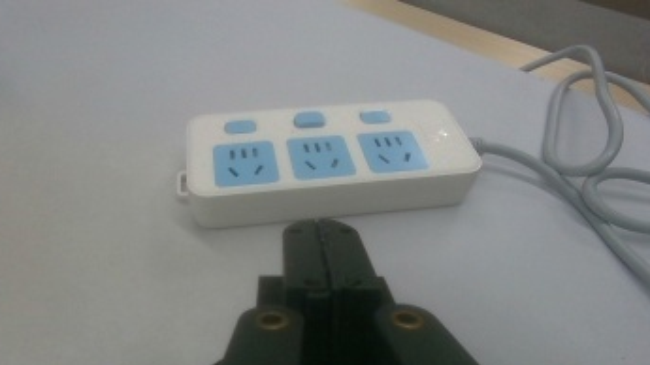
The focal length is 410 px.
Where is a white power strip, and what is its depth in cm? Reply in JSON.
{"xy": [296, 164], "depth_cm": 22.5}
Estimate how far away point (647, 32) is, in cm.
163.4
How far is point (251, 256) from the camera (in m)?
0.223
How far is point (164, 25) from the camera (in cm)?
38.6
